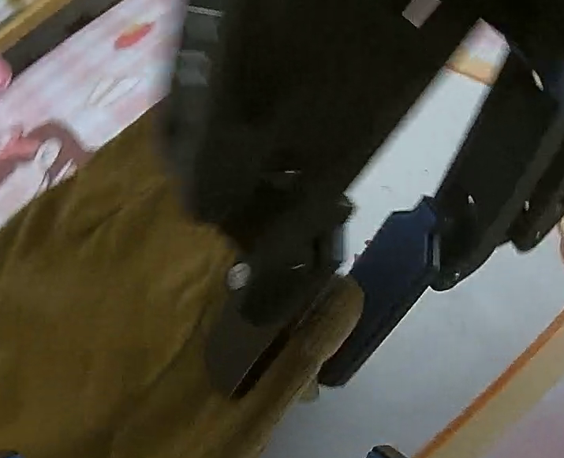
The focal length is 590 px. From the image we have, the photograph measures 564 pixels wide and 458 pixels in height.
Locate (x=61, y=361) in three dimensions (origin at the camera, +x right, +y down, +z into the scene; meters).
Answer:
(-0.085, 0.051, 0.213)

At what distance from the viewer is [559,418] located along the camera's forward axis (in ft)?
0.49

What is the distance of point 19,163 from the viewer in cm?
38.6

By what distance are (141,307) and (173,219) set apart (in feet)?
0.14

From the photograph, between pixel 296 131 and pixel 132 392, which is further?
pixel 132 392

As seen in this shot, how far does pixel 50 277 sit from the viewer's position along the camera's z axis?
24.4 centimetres

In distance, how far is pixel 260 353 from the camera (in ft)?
0.43

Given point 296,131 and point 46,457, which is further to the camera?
point 46,457

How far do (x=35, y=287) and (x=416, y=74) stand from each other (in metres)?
0.21

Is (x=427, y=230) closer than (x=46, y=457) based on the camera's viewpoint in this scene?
Yes

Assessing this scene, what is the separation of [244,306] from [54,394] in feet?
0.40

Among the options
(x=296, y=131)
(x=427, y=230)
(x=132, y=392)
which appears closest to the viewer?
(x=296, y=131)

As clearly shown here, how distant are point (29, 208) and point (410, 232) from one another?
0.21 meters

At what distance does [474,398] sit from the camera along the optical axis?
16.3cm

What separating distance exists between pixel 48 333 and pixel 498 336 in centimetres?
17.2

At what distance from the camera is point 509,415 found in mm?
156

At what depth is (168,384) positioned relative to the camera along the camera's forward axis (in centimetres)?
18.8

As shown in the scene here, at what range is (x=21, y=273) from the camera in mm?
249

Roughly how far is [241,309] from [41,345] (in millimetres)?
136

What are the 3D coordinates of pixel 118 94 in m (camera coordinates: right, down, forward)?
(-0.109, -0.095, 0.389)

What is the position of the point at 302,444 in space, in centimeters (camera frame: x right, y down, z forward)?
(0.7, 6.6, 17.3)

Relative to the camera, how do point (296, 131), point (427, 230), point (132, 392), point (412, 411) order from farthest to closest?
point (132, 392) → point (412, 411) → point (427, 230) → point (296, 131)

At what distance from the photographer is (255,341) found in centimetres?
12.9
